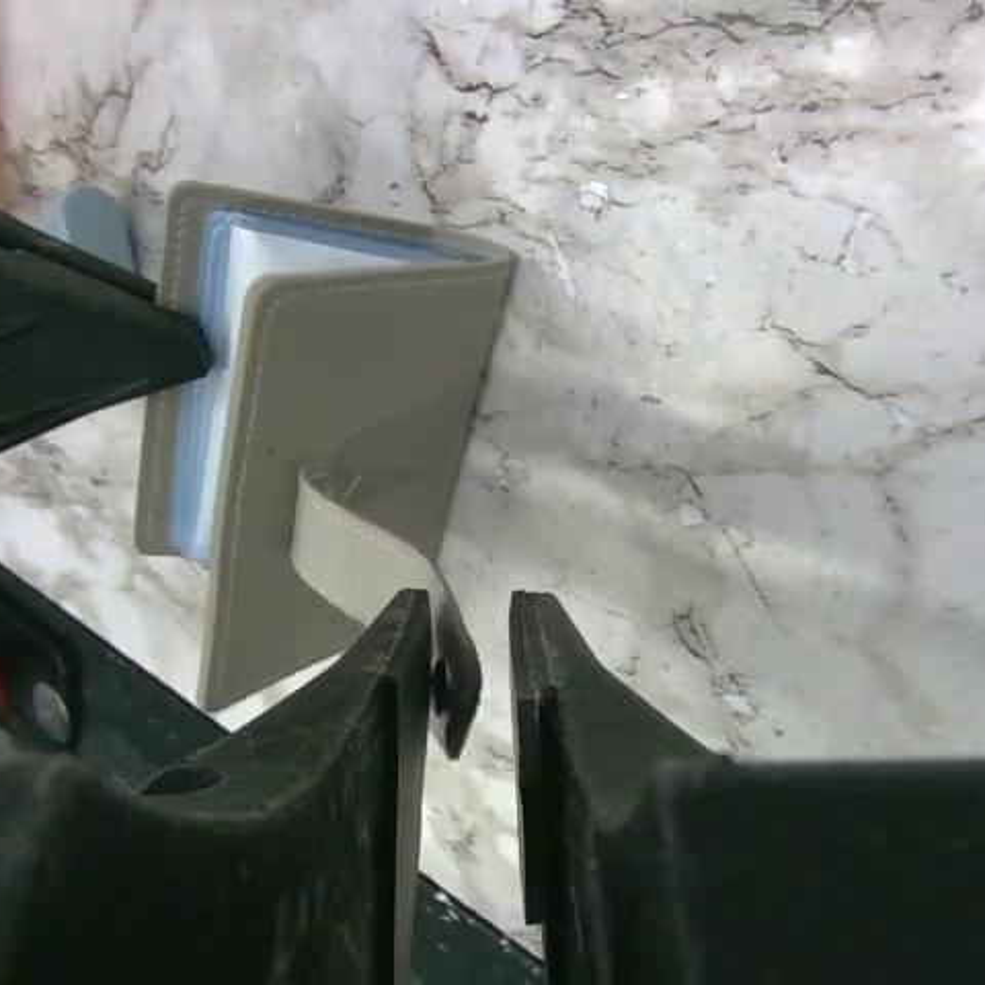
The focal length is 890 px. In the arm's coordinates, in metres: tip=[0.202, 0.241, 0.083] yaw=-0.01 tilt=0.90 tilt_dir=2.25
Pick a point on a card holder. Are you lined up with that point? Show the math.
Card holder: at (300, 450)
Where the gripper would land if lowered vertically: (677, 523)
Offset right in the image ≈ -0.053 m
Offset up in the image ≈ 0.020 m
Image right, in the arm's axes = (cos(yaw), sin(yaw)) = (cos(-0.01), sin(-0.01)) = (1.000, -0.010)
Image up, in the arm's axes = (-sin(yaw), cos(yaw)) = (0.010, 1.000)
Move = offset right × image right + offset up × image up = -0.053 × (1.000, -0.010) + 0.020 × (0.010, 1.000) = (-0.053, 0.021) m
New position = tip + move = (0.202, 0.241) + (-0.053, 0.021) = (0.149, 0.262) m
Length of the move = √((-0.053)² + 0.021²) = 0.057 m
Lined up (within 0.02 m)? 0.057 ≥ 0.02, so no
